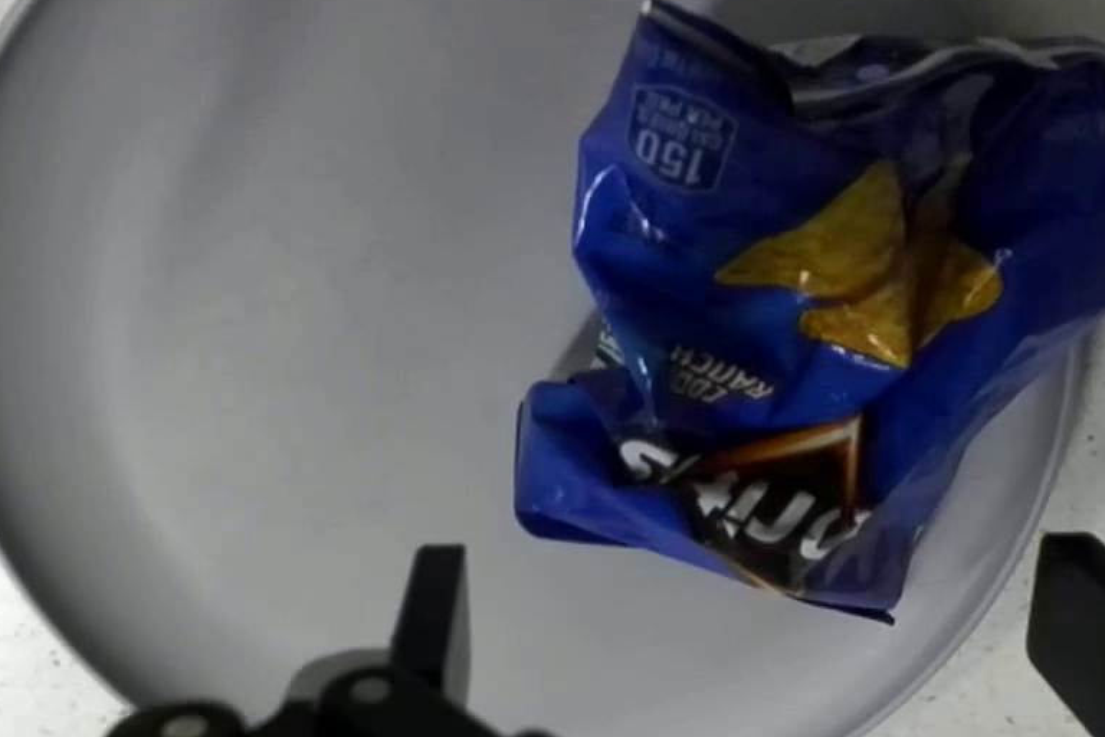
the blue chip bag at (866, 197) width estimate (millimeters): 99
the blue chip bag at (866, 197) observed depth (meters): 0.174
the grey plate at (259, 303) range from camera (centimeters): 25.0
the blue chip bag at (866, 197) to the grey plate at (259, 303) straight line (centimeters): 14.4
